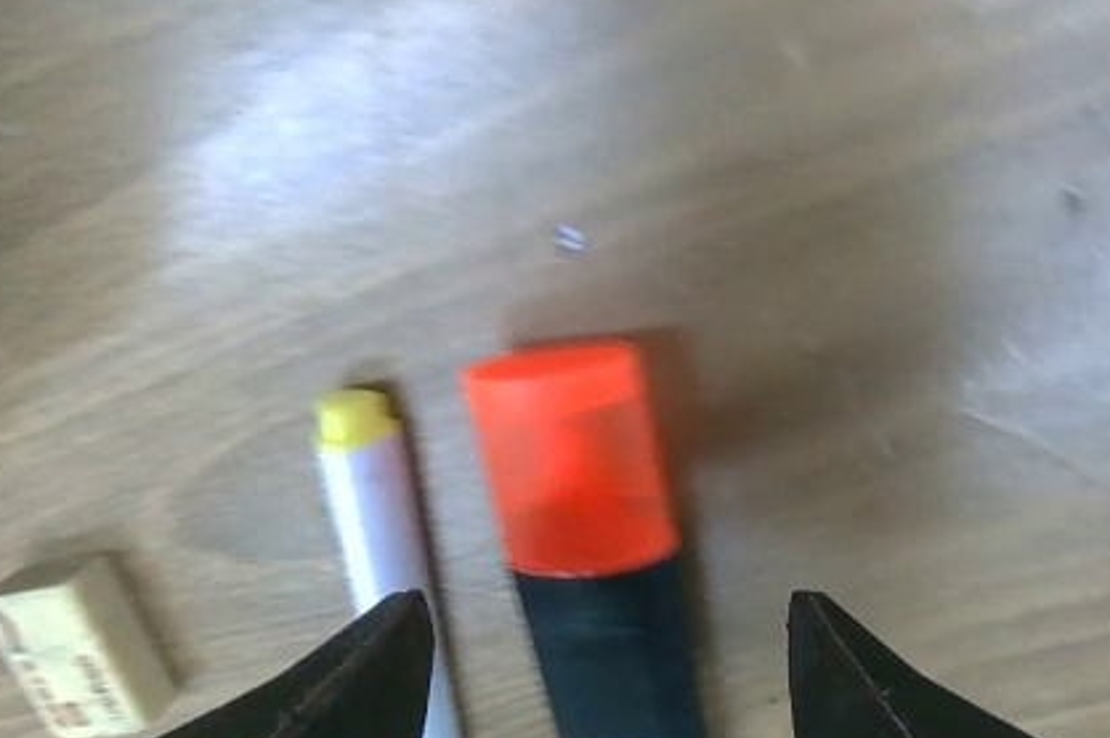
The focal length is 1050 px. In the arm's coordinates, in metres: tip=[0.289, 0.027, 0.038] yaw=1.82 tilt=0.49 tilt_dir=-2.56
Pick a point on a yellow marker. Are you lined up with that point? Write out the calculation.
Yellow marker: at (365, 476)
Going straight down, the gripper lands at: (616, 590)
Gap right in the picture ≈ -0.042 m
Gap up in the picture ≈ 0.013 m
Picture right, in the arm's axes = (cos(yaw), sin(yaw)) = (cos(1.82), sin(1.82)) = (-0.247, 0.969)
Picture up, in the arm's axes = (-sin(yaw), cos(yaw)) = (-0.969, -0.247)
Move = gap right · picture right + gap up · picture up = -0.042 · (-0.247, 0.969) + 0.013 · (-0.969, -0.247) = (-0.002, -0.044) m
New position = tip + move = (0.289, 0.027) + (-0.002, -0.044) = (0.287, -0.017) m
Distance to move = √((-0.002)² + (-0.044)²) = 0.044 m
Lined up (within 0.02 m)? 0.044 ≥ 0.02, so no
